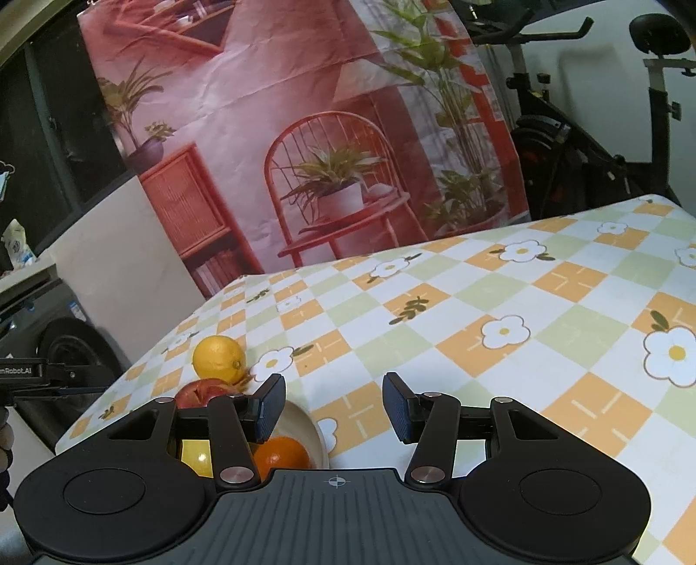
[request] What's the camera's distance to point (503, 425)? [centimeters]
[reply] About 7.4 centimeters
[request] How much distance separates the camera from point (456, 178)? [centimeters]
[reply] About 102.1 centimeters
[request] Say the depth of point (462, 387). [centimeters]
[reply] About 20.2 centimeters
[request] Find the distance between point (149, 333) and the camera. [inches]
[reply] About 50.6 inches
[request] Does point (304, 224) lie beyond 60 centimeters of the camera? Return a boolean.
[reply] True
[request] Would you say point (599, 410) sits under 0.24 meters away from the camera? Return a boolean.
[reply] True
